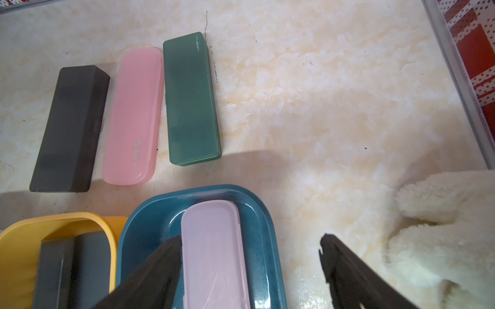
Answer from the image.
[request] The gripper needs to line up with the green case at 189,100; what side-to-side move does that take?
[reply] left: 97 mm
[request] Please estimate the fingertips' distance from the plush toy.
[reply] around 179 mm
[request] How far is the pink case at 129,157 from the end of the gripper fingers?
[reply] around 256 mm
[request] Up or down from the gripper's aim in the wrist cam: how far to the green case at 189,100?
[reply] up: 36 mm
[request] Distance-wise, which is closer to the fingertips: the blue tub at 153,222 or the black case at 62,173?
[reply] the blue tub
